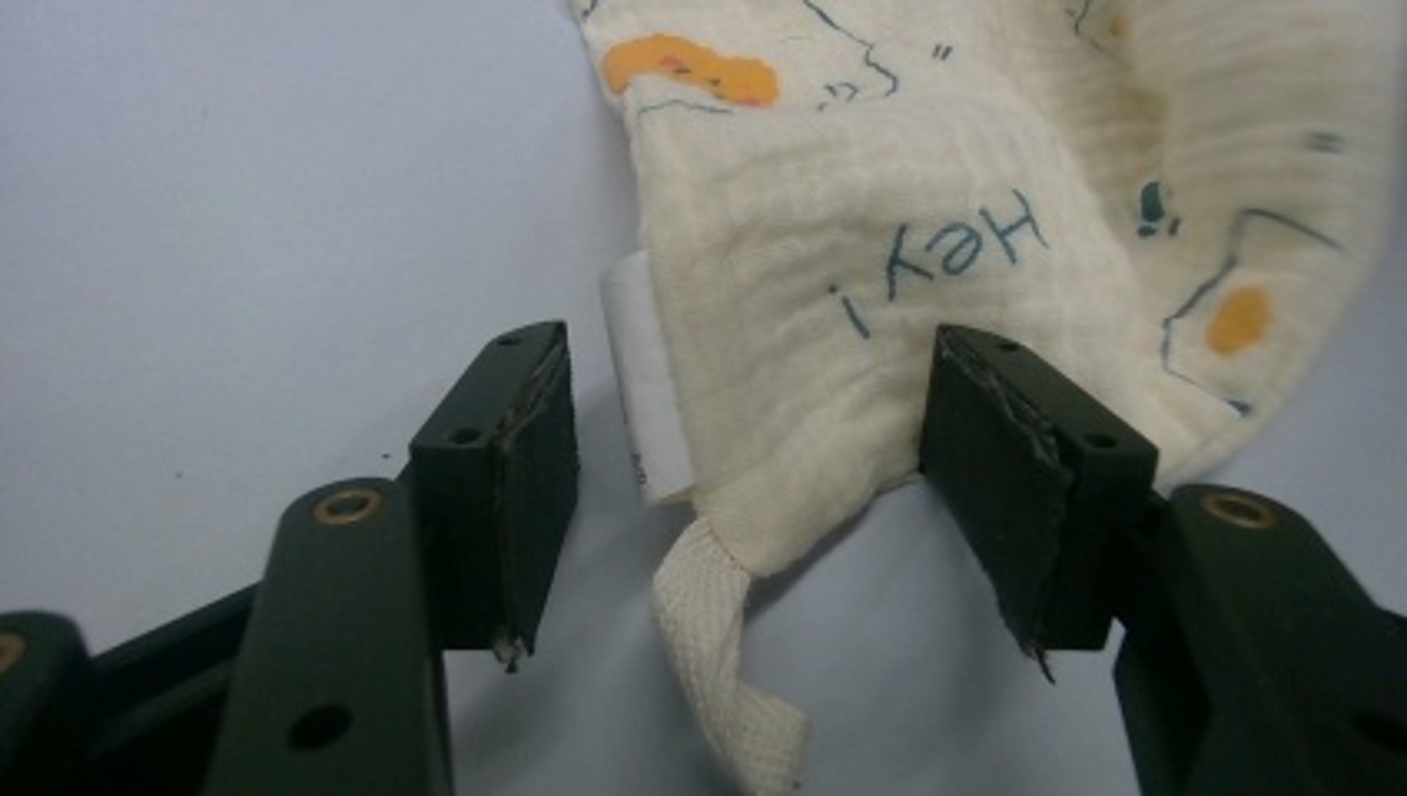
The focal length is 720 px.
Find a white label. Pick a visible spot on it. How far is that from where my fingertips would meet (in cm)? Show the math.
Where the fingertips would meet: at (768, 439), depth ≈ 11.2 cm
White label: at (645, 389), depth ≈ 8.3 cm
Forward = object depth - fingertip depth = 8.3 - 11.2 = -2.9 cm
Right of the fingertips ≈ -1.7 cm
Down from the fingertips ≈ -0.7 cm
Total distance = √(forward² + right² + down²) = √((-2.9)² + (-1.7)² + (-0.7)²) = 3.4 cm
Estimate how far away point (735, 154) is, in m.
0.09
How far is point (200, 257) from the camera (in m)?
0.12
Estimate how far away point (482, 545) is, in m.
0.07
